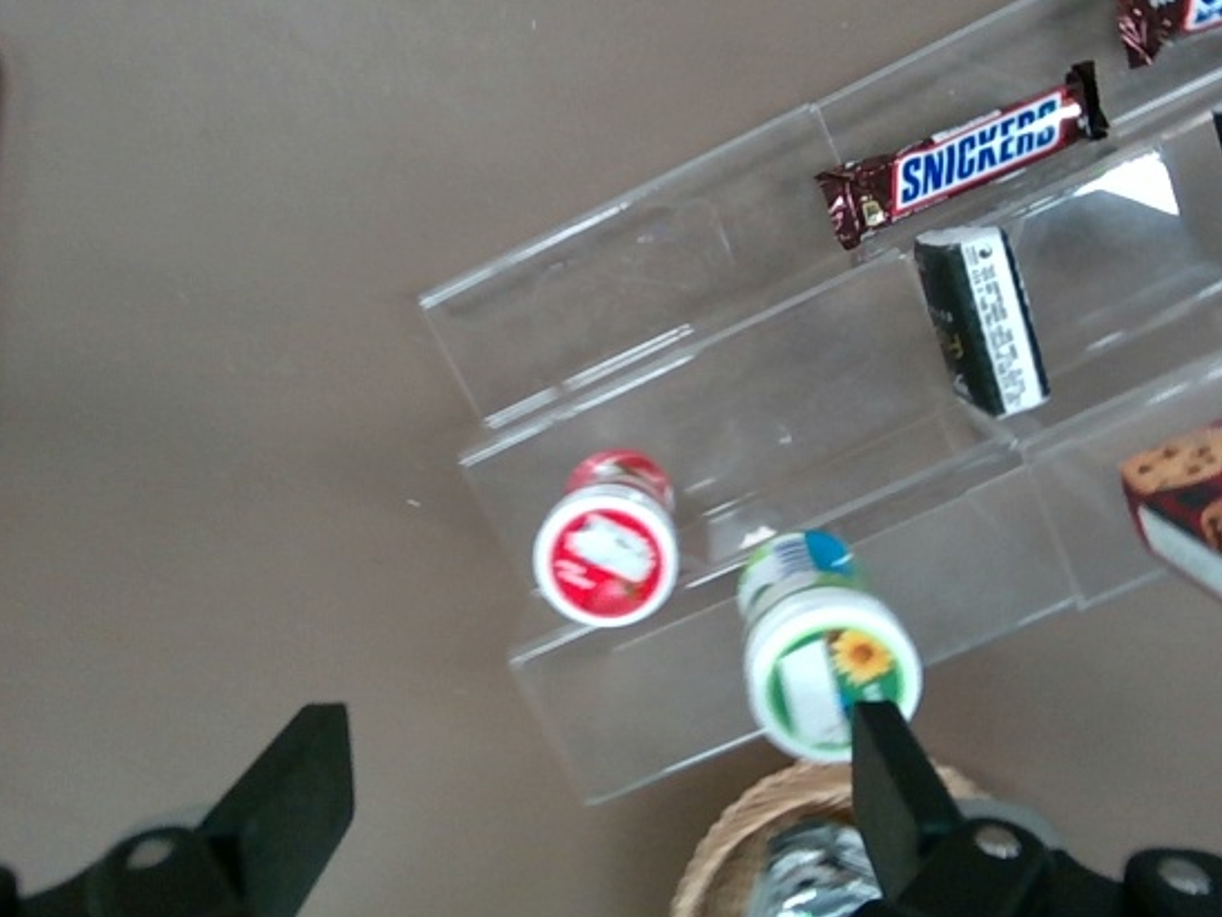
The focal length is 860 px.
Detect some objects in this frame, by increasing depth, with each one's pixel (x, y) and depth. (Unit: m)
- white plastic object: [819, 643]; 0.273 m
- white plastic object: [607, 554]; 0.333 m
- small black box: [973, 288]; 0.338 m
- brown chocolate bar: [866, 195]; 0.431 m

